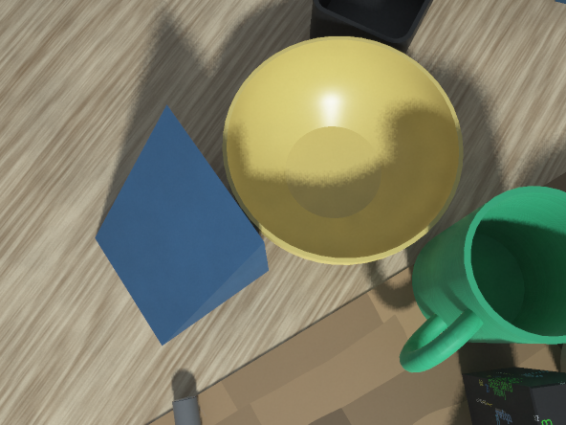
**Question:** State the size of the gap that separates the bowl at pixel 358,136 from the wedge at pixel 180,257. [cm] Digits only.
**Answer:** 0.4

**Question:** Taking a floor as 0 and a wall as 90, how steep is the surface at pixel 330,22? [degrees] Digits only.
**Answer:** 90

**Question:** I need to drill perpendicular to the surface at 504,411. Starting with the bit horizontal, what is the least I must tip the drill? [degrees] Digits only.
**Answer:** 0

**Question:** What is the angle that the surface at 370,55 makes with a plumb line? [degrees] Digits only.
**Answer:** 6

